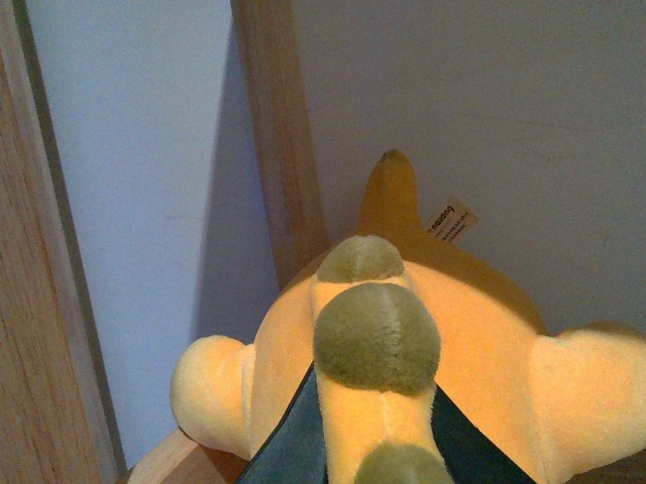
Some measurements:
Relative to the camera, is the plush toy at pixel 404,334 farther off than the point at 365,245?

no

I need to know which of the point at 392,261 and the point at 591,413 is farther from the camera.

the point at 591,413

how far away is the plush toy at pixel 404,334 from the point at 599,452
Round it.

4 inches

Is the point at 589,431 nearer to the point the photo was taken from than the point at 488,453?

no

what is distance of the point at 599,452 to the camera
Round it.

5 inches

